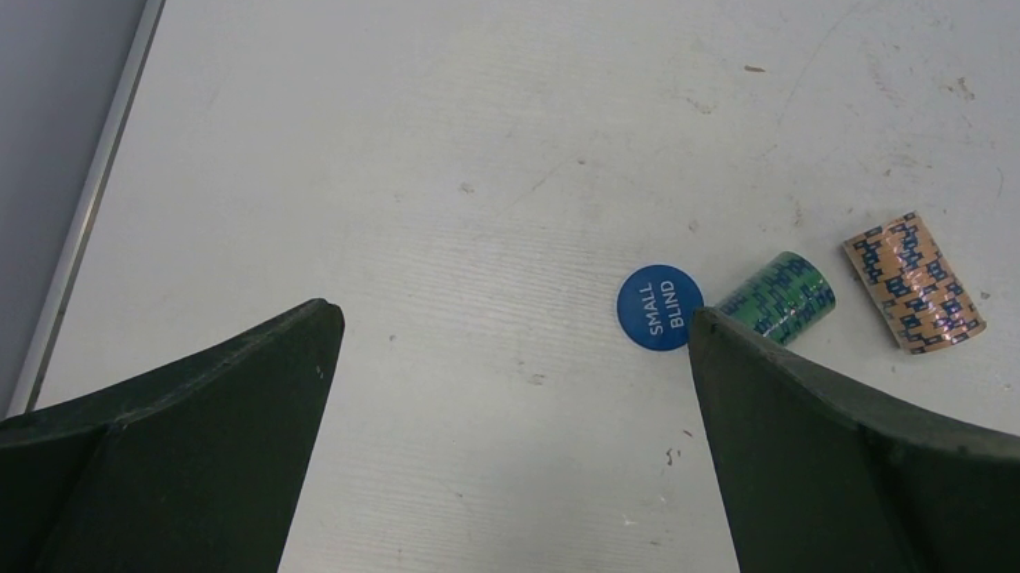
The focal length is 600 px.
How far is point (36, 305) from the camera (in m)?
0.38
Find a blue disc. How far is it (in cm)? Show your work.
Location: (659, 297)
Edge pixels: (640, 346), (673, 268)
Apparent size = √((673 − 640)² + (346 − 268)²) = 85 px
Actual size ≈ 4.8 cm
Depth = focal length × actual size ÷ apparent size = 600 × 4.8 ÷ 85 = 33.9 cm
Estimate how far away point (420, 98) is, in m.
0.38
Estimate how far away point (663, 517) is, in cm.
31.6
